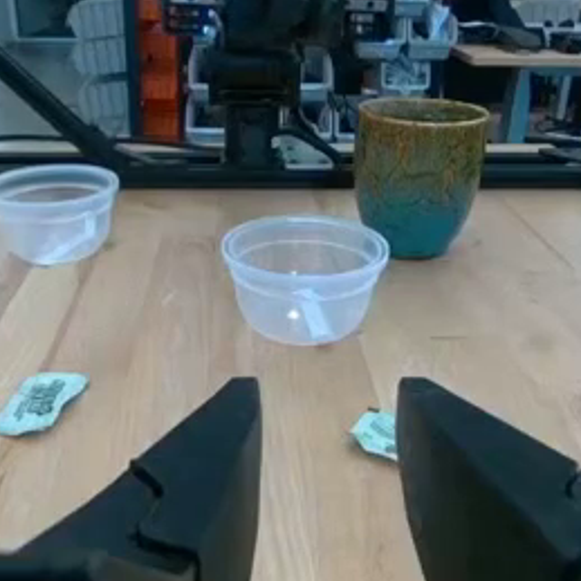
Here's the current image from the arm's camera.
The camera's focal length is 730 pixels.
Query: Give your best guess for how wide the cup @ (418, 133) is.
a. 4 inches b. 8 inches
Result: a
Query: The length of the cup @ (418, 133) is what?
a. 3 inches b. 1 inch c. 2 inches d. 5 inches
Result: d
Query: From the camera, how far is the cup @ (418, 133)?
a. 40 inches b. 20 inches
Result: b
